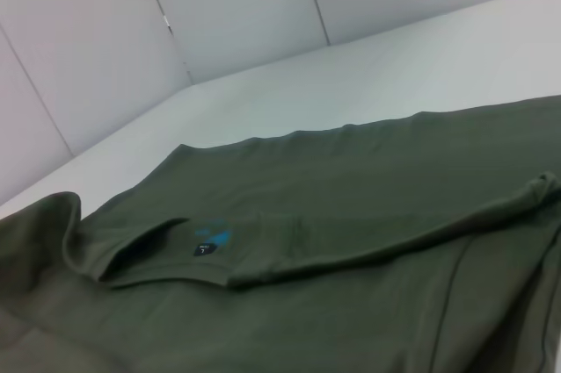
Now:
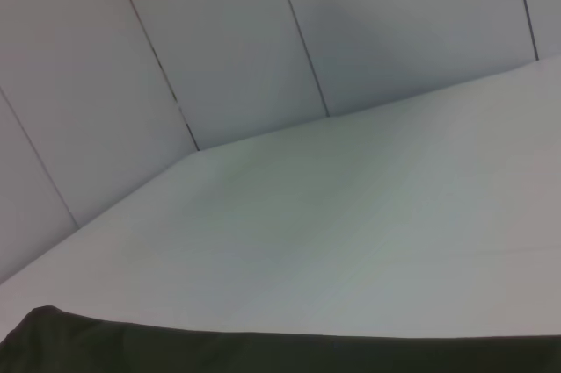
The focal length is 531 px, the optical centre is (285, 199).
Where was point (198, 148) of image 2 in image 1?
[193, 83]
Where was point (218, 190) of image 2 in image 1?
[217, 117]
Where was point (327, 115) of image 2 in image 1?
[328, 44]
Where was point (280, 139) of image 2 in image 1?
[280, 69]
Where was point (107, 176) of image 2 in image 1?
[103, 107]
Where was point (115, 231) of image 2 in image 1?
[113, 158]
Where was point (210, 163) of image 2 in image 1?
[208, 95]
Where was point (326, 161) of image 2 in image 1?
[328, 84]
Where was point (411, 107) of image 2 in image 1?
[415, 32]
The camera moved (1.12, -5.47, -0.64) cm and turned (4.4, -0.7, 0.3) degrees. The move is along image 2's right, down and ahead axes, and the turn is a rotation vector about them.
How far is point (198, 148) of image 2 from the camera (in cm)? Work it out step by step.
In image 1: (193, 83)
Lens distortion: small
Without the rotation = (193, 83) rotated by (-4.4, 0.7, -0.3) degrees = (200, 126)
Parallax in y = 126 − 148 = -22 px
Pixels from centre = 126 − 199 = -73 px
Depth = (focal length × move down − pixels from centre × move ahead) ÷ parallax = (531 × (-5.47) − (-73) × (-0.64)) ÷ (-22) = (-2904.57 − 46.72) ÷ (-22) = -2951.29 ÷ (-22) = 134.1 cm
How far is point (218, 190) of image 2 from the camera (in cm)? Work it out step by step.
In image 1: (217, 117)
Lens distortion: small
Without the rotation = (217, 117) rotated by (-4.4, 0.7, -0.3) degrees = (224, 159)
Parallax in y = 159 − 190 = -31 px
Pixels from centre = 159 − 199 = -40 px
Depth = (focal length × move down − pixels from centre × move ahead) ÷ parallax = (531 × (-5.47) − (-40) × (-0.64)) ÷ (-31) = (-2904.57 − 25.6) ÷ (-31) = -2930.17 ÷ (-31) = 94.5 cm
